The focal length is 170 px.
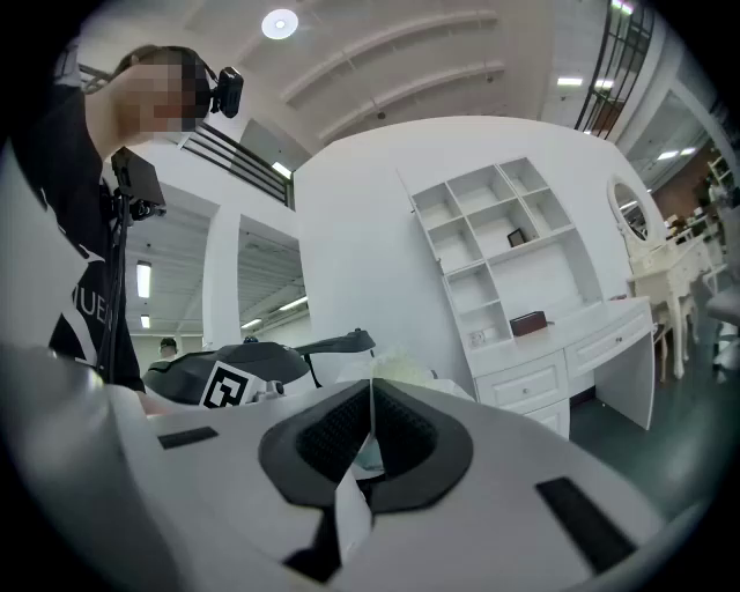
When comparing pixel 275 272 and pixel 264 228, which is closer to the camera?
pixel 264 228

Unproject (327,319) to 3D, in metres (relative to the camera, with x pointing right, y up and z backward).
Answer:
(-0.439, -0.251, -1.717)

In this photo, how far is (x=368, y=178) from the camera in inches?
66.88

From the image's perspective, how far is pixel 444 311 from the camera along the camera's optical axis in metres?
1.252

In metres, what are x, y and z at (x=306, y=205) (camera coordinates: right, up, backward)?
(-0.847, 1.179, -2.074)

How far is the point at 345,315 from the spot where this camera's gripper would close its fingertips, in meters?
1.548

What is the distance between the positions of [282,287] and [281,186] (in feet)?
6.947

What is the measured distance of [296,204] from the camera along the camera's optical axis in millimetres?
2187

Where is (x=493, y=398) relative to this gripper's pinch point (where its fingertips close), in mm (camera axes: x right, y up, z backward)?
(500, -367, -456)

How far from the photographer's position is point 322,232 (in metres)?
1.889

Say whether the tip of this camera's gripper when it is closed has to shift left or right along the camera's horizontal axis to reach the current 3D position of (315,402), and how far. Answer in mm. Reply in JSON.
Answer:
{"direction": "left", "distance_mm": 19}

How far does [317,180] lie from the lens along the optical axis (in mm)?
2063

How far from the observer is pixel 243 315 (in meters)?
4.498

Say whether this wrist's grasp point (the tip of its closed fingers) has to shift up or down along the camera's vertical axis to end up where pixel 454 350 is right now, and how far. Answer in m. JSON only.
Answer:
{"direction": "down", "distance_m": 0.360}

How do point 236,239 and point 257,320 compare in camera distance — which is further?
point 257,320

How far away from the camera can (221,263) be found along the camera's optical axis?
1.097 m

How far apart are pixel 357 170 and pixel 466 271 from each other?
1675mm

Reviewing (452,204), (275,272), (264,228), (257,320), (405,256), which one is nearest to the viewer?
(452,204)

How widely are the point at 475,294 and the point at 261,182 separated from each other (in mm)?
2914

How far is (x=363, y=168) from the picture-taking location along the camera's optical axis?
1749 millimetres

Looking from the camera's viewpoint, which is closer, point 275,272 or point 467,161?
point 467,161

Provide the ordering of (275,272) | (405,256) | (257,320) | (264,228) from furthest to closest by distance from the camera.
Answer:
(257,320)
(275,272)
(264,228)
(405,256)

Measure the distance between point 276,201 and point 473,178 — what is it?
212.8 cm

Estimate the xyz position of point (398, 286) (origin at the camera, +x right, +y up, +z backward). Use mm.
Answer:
(223, 72, -1435)

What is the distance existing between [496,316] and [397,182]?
148.8 cm

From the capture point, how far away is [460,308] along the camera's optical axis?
1198 millimetres

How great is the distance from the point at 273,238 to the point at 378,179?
139.8 cm
